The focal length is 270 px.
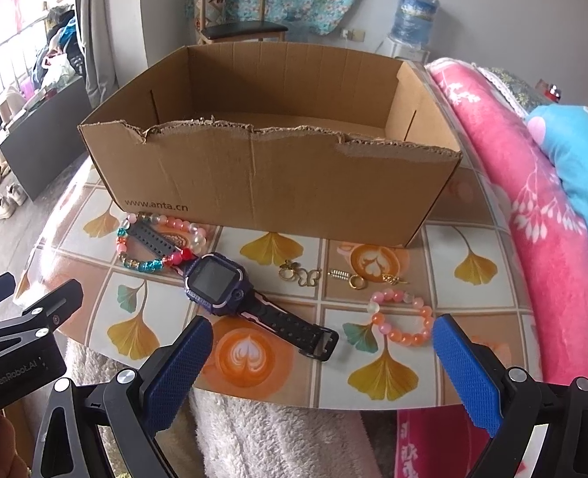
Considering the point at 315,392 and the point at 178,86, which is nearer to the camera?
the point at 315,392

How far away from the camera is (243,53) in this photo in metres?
0.296

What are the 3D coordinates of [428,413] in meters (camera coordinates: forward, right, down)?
(0.391, 0.247, 0.337)

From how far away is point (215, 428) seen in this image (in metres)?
0.155

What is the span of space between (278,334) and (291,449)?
3.38 inches

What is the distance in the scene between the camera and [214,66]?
31.3cm

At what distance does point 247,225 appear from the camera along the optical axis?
0.779 ft

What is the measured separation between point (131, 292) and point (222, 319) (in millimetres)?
87

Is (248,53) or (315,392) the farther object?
(248,53)

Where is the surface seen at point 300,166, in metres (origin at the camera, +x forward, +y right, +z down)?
(0.175, 0.004, -0.048)

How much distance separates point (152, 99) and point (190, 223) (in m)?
0.172

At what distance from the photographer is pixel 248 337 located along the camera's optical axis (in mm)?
186

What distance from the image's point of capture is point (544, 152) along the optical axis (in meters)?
0.315

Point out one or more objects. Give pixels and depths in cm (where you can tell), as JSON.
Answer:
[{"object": "empty cardboard box", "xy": [273, 184], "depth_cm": 19.2}, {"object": "pink-orange bead bracelet", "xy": [405, 320]}, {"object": "purple watch", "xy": [215, 283], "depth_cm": 19.3}, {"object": "gold ring", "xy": [356, 281]}, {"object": "white fluffy cloth", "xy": [273, 453], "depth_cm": 14.3}, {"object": "multicoloured bead bracelet", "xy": [158, 241]}]

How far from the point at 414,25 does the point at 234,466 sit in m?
1.854

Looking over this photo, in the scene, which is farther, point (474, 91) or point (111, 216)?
point (474, 91)

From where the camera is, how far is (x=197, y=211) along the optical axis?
0.232 m

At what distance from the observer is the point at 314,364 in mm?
175
